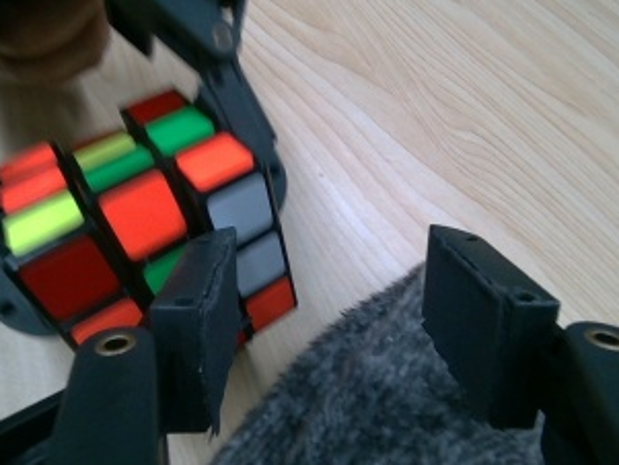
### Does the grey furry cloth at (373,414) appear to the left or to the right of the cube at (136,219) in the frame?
right

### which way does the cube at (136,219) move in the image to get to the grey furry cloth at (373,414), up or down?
down

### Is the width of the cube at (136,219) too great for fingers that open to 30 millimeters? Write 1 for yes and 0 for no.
0

